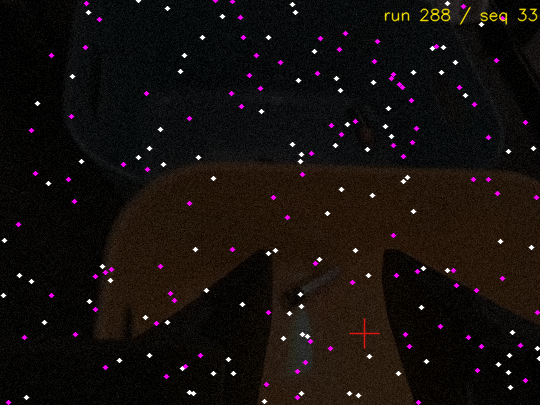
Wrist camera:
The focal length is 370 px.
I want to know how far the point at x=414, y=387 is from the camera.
0.08 m.
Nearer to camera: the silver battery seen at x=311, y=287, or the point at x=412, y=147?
The silver battery seen at x=311, y=287.
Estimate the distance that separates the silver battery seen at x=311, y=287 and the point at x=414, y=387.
0.20 m.
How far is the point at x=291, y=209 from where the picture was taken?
0.23 m.
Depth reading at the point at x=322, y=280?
0.29 m.
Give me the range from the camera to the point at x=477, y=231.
0.27 m.
